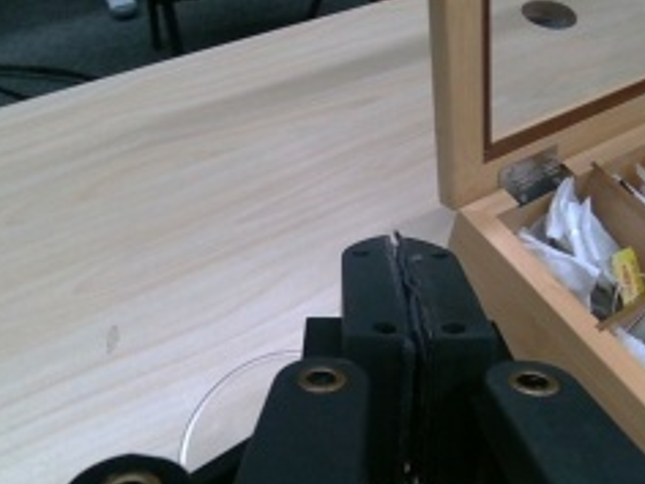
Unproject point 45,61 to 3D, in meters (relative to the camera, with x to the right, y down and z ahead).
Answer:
(-0.722, -0.470, 1.584)

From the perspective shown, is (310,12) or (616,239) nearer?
(616,239)

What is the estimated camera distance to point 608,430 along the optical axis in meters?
0.06

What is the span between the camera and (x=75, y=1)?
1.77 metres

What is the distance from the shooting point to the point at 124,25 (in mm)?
1696

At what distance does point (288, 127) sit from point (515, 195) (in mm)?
192

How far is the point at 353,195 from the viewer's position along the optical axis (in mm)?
383

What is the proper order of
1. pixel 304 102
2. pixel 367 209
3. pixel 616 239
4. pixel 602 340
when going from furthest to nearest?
pixel 304 102, pixel 367 209, pixel 616 239, pixel 602 340

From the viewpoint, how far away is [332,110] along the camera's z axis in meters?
0.44

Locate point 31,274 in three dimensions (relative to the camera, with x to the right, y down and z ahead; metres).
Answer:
(-0.164, 0.019, 0.339)

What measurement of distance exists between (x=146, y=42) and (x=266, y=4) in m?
0.34

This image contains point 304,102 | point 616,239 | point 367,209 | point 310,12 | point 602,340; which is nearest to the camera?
point 602,340

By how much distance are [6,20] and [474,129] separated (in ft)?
5.96

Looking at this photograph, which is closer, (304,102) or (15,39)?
(304,102)

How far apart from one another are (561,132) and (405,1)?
0.990 feet

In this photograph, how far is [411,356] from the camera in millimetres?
82

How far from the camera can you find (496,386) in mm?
72

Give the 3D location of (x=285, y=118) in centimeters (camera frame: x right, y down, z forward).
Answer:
(-2.6, -8.8, 43.0)

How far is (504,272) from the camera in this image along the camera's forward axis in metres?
0.26

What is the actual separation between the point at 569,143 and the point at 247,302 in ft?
0.62

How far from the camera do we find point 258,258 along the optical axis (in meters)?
0.35

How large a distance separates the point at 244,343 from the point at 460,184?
138 mm

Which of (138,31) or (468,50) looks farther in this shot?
(138,31)
